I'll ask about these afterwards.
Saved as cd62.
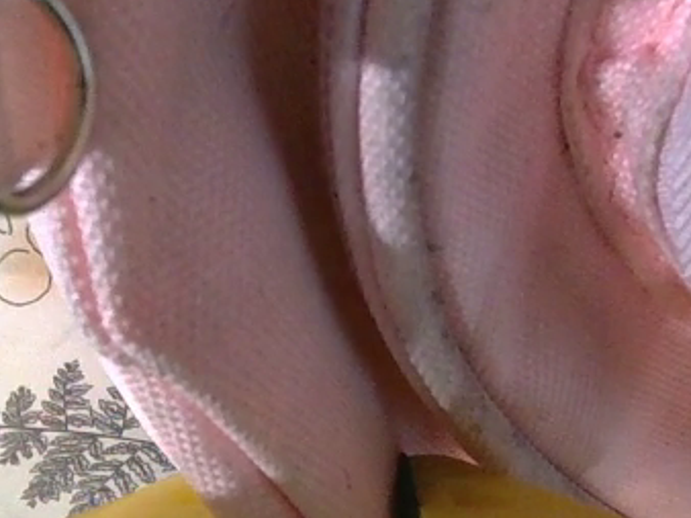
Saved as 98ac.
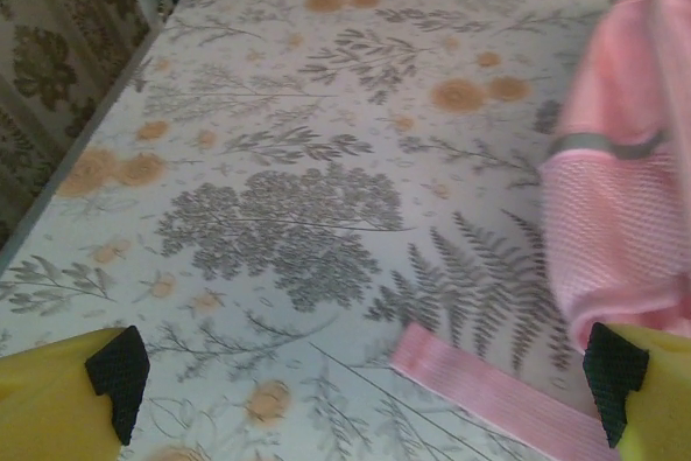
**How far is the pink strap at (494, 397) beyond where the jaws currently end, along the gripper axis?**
3.2 inches

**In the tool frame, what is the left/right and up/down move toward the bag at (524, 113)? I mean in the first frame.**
Right 0.8 inches; up 1.7 inches

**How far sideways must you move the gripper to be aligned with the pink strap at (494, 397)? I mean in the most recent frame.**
Right 2.5 inches

